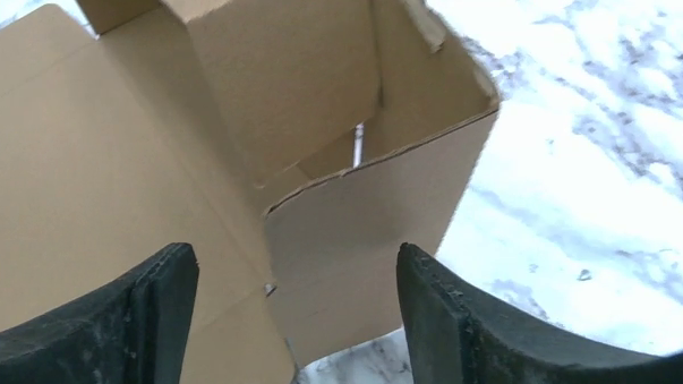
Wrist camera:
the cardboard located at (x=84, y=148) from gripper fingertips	262 millimeters.
